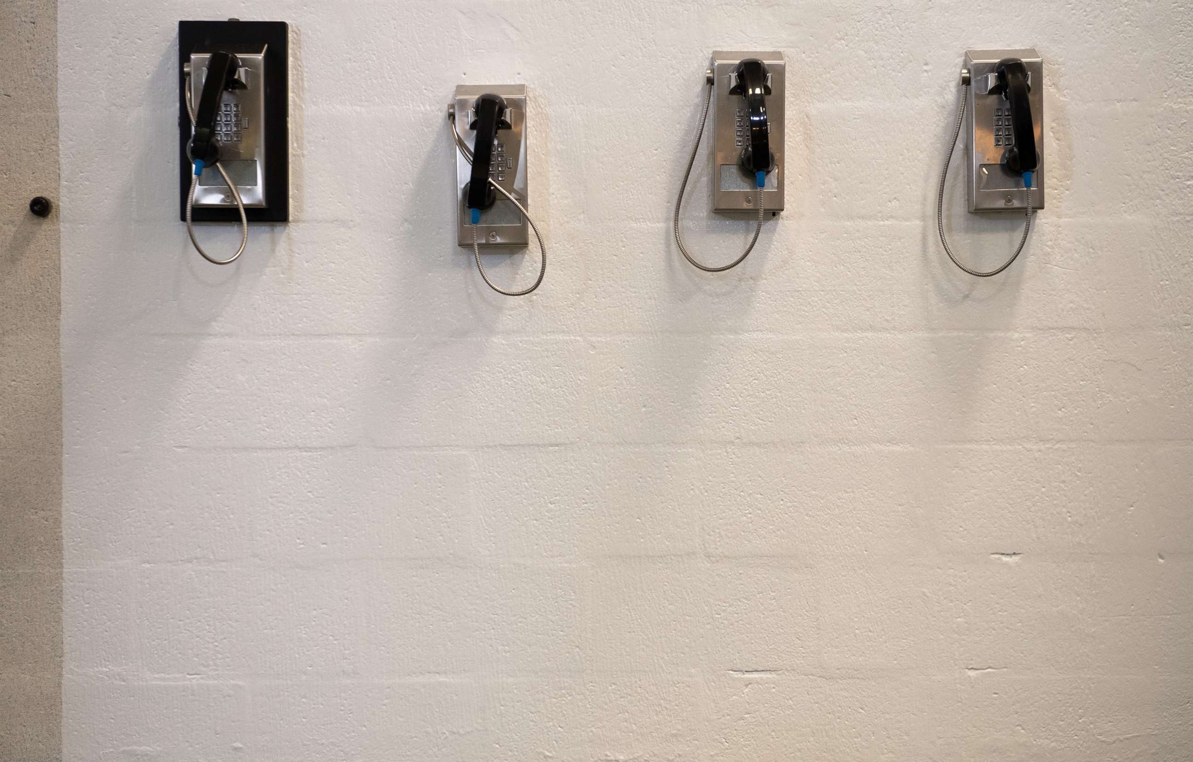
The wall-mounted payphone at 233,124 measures 0.7 ft across.
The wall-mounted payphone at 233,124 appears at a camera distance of 4.9 ft.
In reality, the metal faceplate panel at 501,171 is 0.4 ft wide.
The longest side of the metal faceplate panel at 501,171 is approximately 1.0 ft.
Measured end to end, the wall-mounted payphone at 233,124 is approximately 1.4 ft.
